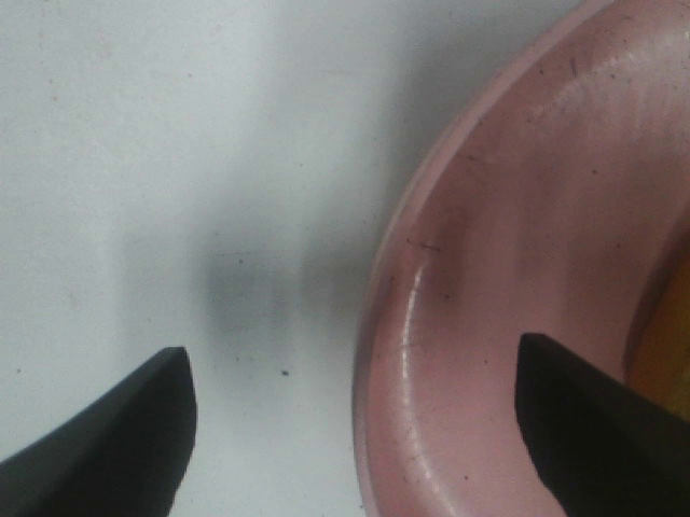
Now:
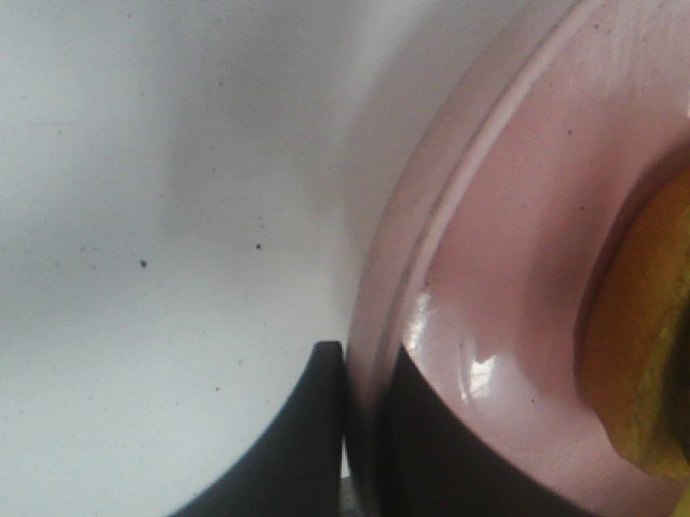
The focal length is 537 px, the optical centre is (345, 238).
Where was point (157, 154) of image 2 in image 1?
[292, 284]
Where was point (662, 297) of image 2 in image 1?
out of view
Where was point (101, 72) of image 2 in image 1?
[248, 220]
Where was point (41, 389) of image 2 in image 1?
[190, 484]
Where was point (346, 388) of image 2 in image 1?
on the gripper
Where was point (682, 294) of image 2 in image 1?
out of view
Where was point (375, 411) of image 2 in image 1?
on the gripper
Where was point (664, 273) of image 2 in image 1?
out of view
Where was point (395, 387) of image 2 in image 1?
on the gripper
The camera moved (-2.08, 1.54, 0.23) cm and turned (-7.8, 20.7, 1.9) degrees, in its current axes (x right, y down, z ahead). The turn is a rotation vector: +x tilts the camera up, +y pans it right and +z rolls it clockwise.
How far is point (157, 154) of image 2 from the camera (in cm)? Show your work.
Same point in image 1: (292, 284)
Lens distortion: small
Without the rotation = (292, 284) rotated by (7.8, -20.7, -1.9) degrees = (80, 216)
Disparity in x = 80 - 157 = -77 px
Pixels from centre = 80 - 345 = -265 px
Depth = (focal length * move right - pixels from centre * move ahead) / disparity = (537 * (-2.08) - (-265) * 0.23) / (-77) = (-1116.96 - (-60.95)) / (-77) = -1056.01 / (-77) = 13.7 cm
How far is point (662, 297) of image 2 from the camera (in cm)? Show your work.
Same point in image 1: out of view, so can't triangulate
Depth ≈ 12.9 cm
